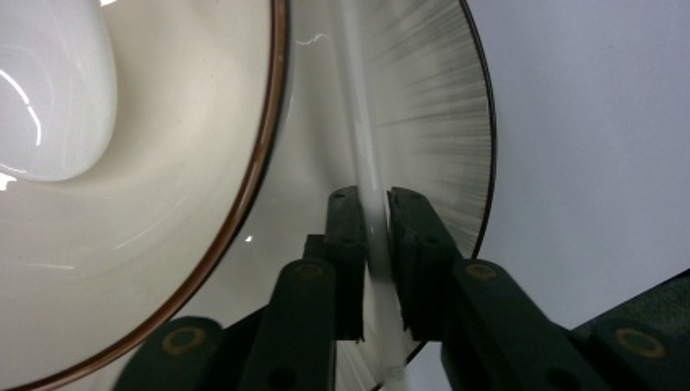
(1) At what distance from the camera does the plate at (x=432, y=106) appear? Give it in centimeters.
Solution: approximately 10.7 centimeters
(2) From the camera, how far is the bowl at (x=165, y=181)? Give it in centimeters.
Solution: approximately 10.4 centimeters
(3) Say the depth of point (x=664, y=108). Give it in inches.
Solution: approximately 4.9 inches
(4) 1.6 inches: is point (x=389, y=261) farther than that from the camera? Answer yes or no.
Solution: yes
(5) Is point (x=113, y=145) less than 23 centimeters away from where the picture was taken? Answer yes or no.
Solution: yes
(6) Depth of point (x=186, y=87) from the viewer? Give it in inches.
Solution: approximately 3.8 inches
